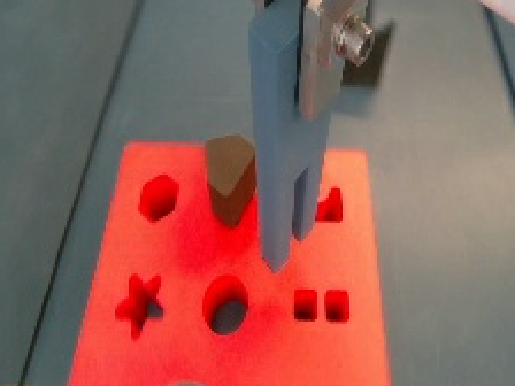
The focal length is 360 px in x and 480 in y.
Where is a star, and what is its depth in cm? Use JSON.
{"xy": [136, 309], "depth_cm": 29.3}
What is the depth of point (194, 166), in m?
0.34
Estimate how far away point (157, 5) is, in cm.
51.0
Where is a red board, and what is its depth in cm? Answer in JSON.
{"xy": [309, 345], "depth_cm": 26.8}
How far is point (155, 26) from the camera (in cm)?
49.1
